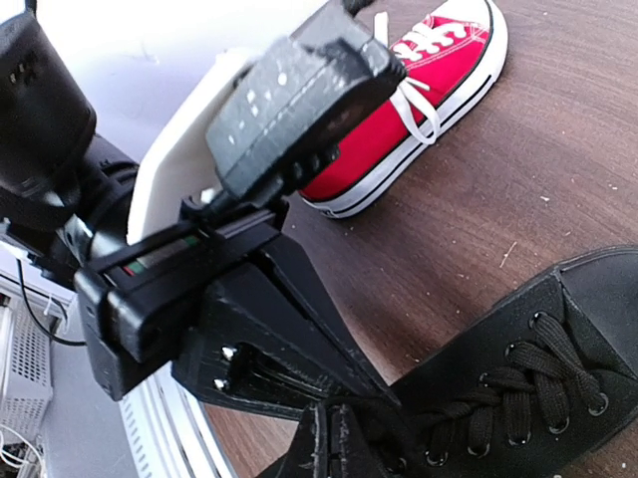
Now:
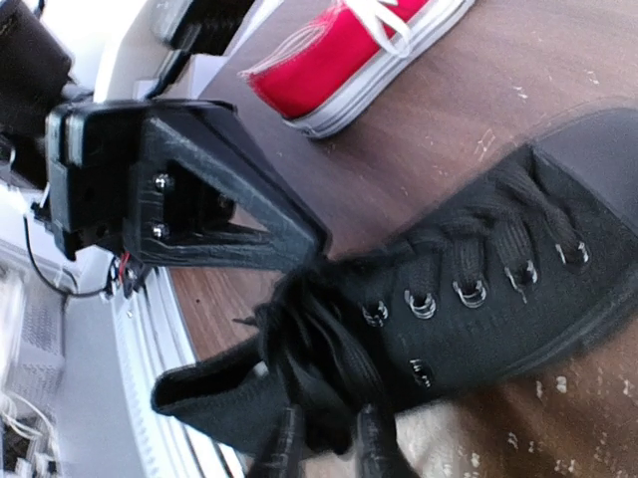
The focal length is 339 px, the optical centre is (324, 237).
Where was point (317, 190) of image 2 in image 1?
[335, 275]
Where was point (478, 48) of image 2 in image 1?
[502, 136]
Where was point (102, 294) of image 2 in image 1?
hidden
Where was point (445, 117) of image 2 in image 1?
[467, 214]
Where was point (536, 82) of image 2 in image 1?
[559, 184]
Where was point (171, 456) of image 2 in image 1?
out of view
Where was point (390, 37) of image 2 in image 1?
[419, 123]
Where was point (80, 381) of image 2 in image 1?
[74, 419]
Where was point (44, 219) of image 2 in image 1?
[40, 267]
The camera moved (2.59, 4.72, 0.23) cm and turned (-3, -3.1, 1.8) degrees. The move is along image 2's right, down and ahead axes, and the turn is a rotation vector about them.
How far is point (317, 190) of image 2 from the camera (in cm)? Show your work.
Match in image 1: (335, 275)
Lens distortion: small
Without the rotation = (335, 275) rotated by (3, 3.1, -1.8) degrees = (354, 257)
Disparity in y = 257 - 190 = 67 px
Pixels from centre = 257 - 237 = 20 px
Depth = (focal length × move down - pixels from centre × move ahead) / disparity = (339 × 4.72 - 20 × 0.23) / 67 = (1600.08 - 4.6) / 67 = 1595.48 / 67 = 23.8 cm
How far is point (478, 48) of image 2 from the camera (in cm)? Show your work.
Match in image 1: (502, 136)
Lens distortion: too large to triangulate
Depth by eye ≈ 19.6 cm
